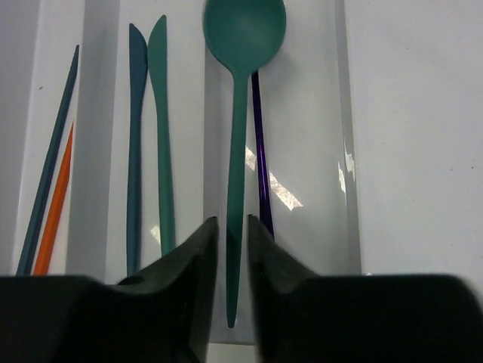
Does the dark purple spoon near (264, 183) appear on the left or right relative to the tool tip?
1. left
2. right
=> 2
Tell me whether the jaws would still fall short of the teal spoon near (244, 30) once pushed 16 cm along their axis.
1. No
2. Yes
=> 1
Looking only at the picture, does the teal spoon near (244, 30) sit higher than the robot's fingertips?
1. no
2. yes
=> 2
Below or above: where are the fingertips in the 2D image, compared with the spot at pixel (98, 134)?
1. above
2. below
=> 2
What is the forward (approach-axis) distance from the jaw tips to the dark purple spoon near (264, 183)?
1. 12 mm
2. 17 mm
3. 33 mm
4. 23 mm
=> 3
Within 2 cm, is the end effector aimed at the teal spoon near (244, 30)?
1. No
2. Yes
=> 1
